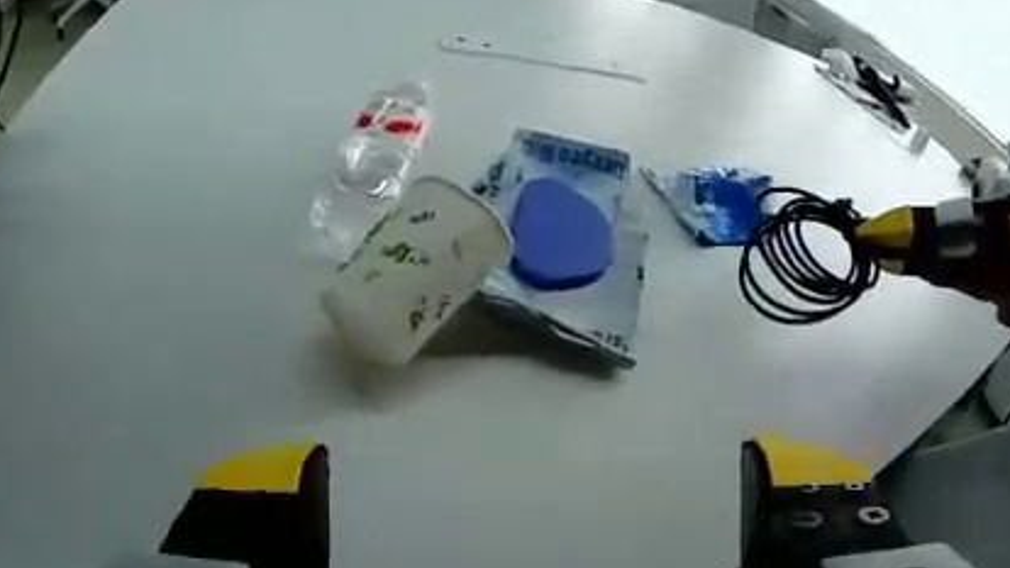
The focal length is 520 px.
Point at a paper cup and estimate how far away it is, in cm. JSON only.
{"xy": [418, 264], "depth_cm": 22.7}
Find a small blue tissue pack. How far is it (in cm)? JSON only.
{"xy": [711, 201], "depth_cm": 46.7}
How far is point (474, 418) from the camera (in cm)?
24.2
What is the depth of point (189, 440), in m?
0.18
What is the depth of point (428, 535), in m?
0.19
